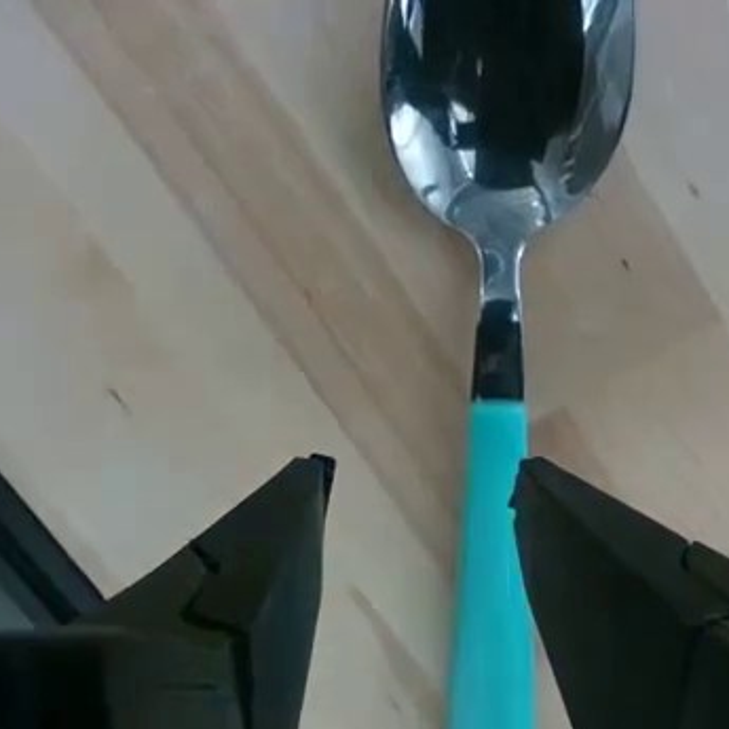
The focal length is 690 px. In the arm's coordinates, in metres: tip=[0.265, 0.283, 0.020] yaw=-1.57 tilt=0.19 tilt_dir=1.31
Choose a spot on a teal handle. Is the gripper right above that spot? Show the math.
Teal handle: pixel (493, 529)
Where the gripper would land: (446, 432)
Gap right in the picture: about 0.010 m
Gap up in the picture: about -0.015 m
Picture right, in the arm's axes = (cos(yaw), sin(yaw)) = (cos(-1.57), sin(-1.57)) = (0.001, -1.000)
Picture up, in the arm's axes = (-sin(yaw), cos(yaw)) = (1.000, 0.001)
Move = gap right * picture right + gap up * picture up = 0.010 * (0.001, -1.000) + (-0.015) * (1.000, 0.001) = (-0.015, -0.010) m
Goal = tip + move = (0.265, 0.283) + (-0.015, -0.010) = (0.250, 0.273) m
Distance to move = sqrt((-0.015)^2 + (-0.010)^2) = 0.018 m
Lined up (within 0.02 m)? 0.018 < 0.02, so yes
